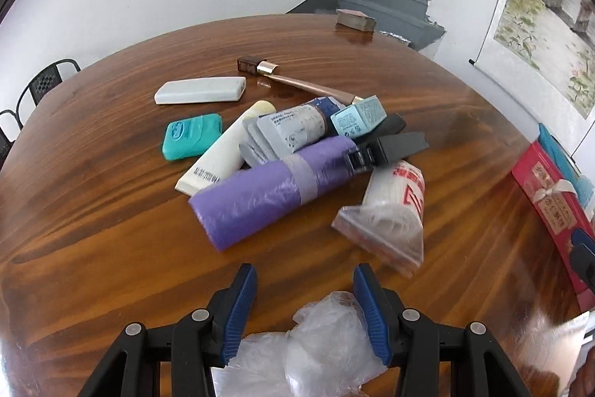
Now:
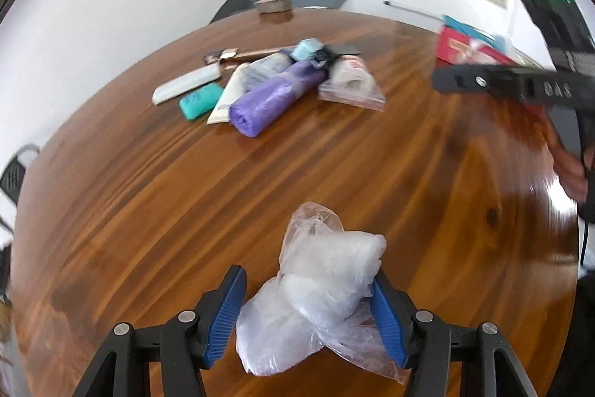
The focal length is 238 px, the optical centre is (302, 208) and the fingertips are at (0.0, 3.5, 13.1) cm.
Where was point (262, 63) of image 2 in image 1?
[278, 122]
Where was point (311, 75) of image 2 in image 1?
[340, 170]
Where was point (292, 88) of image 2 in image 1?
[297, 192]
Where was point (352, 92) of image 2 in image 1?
[383, 237]
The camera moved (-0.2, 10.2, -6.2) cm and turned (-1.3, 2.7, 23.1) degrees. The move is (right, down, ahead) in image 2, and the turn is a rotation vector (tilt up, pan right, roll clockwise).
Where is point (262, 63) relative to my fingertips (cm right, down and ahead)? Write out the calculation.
Same point in image 1: (278, 122)
Lens distortion: too large to triangulate
Depth by eye ≈ 21.3 cm
Right of the camera ≈ -4.2 cm
Down from the camera ≈ -15.0 cm
Offset = (right, down, depth) - fingertips = (-4.2, -15.0, 21.3) - (0.0, 3.5, 13.1) = (-4.2, -18.5, 8.2) cm
Between the fingers? no
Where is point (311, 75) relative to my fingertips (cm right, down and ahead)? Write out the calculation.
Same point in image 1: (340, 170)
Lens distortion: too large to triangulate
Depth by eye ≈ 21.5 cm
Right of the camera ≈ 0.9 cm
Down from the camera ≈ -13.5 cm
Offset = (right, down, depth) - fingertips = (0.9, -13.5, 21.5) - (0.0, 3.5, 13.1) = (0.9, -17.0, 8.4) cm
Between the fingers? no
